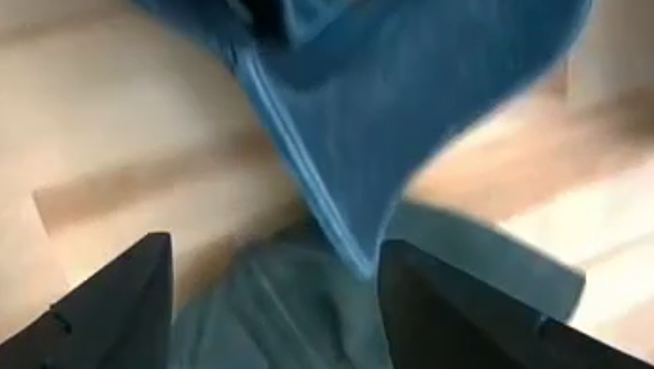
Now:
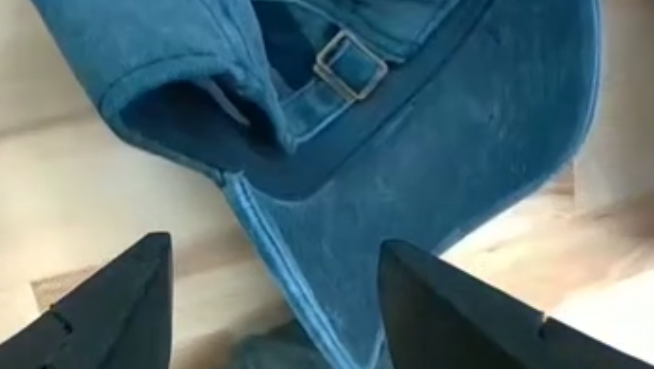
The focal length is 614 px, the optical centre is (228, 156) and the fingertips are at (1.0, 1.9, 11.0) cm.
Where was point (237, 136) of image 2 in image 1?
[243, 26]
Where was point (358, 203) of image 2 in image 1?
[362, 99]
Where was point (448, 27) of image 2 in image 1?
out of view
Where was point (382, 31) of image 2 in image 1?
out of view
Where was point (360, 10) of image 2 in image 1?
out of view
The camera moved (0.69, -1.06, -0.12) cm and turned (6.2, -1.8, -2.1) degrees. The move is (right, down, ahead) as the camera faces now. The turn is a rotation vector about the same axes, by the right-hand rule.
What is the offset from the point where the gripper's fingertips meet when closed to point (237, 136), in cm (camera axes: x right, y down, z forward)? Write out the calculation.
Same point in image 1: (243, 26)
Lens distortion: small
Corrected for the turn = (243, 26) rotated by (-6.2, 1.8, 2.1) degrees = (265, 95)
Shift in y = 95 − 136 = -41 px
Pixels from centre = 95 − 156 = -61 px
Depth = (focal length × move down − pixels from centre × move ahead) / shift = (614 × (-1.06) − (-61) × (-0.12)) / (-41) = (-650.84 − 7.32) / (-41) = -658.16 / (-41) = 16.1 cm
Right of the camera = (x − centre x) × depth / focal length = (237 − 228) × 16.1 / 614 = 0.2 cm
Down from the camera = (y − centre y) × depth / focal length = (136 − 156) × 16.1 / 614 = -0.5 cm
From the fingertips = (right, down, depth) − fingertips = (0.2, -0.5, 16.1) − (1.0, 1.9, 11.0) = (-0.8, -2.4, 5.1) cm
Between the fingers? no
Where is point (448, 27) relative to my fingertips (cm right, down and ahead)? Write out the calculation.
Same point in image 1: out of view, so can't triangulate
Depth by eye ≈ 21.0 cm
Right of the camera = (x − centre x) × depth / focal length = (448 − 228) × 21.0 / 614 = 7.5 cm
Down from the camera = (y − centre y) × depth / focal length = (27 − 156) × 21.0 / 614 = -4.4 cm
From the fingertips = (right, down, depth) − fingertips = (7.5, -4.4, 21.0) − (1.0, 1.9, 11.0) = (6.5, -6.3, 10.0) cm
Between the fingers? no
